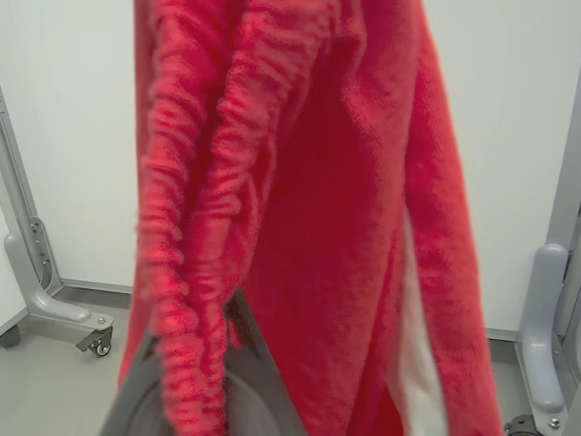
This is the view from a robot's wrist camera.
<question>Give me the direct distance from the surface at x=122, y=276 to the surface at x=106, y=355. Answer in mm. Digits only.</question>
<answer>176</answer>
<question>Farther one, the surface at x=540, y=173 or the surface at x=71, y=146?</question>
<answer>surface at x=71, y=146</answer>
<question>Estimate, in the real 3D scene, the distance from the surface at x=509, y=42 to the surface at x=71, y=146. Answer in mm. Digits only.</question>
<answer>731</answer>
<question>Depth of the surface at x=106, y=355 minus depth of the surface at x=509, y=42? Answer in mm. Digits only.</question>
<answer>216</answer>
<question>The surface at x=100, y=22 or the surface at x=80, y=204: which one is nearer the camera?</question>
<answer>surface at x=100, y=22</answer>
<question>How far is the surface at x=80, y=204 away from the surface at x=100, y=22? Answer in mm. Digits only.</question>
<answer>364</answer>
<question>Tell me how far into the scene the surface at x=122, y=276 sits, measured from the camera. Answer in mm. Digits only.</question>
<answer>974</answer>
